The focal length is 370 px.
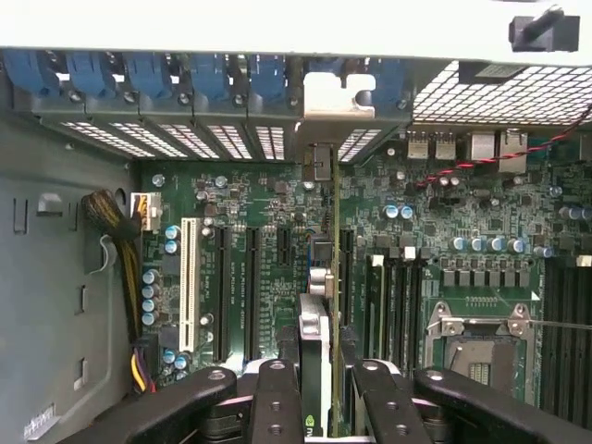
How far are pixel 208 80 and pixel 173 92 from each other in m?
0.02

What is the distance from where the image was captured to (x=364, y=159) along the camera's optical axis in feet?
0.78

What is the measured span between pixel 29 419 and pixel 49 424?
16 millimetres

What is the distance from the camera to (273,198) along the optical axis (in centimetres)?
24.5

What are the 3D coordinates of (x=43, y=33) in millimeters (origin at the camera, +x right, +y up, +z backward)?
(-65, 50, -93)

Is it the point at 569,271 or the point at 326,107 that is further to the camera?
the point at 569,271

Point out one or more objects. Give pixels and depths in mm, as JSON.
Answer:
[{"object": "gpu", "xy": [314, 361], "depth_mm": 132}, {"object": "motherboard", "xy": [268, 277], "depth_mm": 245}]

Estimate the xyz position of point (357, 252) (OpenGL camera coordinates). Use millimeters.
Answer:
(42, -18, -246)

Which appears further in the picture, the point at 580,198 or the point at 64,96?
the point at 580,198

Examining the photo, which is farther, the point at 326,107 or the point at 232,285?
the point at 232,285

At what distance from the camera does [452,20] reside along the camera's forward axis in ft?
0.31

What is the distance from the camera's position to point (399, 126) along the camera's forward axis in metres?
0.15

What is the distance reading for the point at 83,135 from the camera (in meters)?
0.17

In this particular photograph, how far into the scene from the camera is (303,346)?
0.13m

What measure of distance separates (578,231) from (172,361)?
29.0cm

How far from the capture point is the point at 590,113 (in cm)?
18.9

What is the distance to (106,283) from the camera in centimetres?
21.2

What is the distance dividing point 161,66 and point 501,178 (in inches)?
8.89
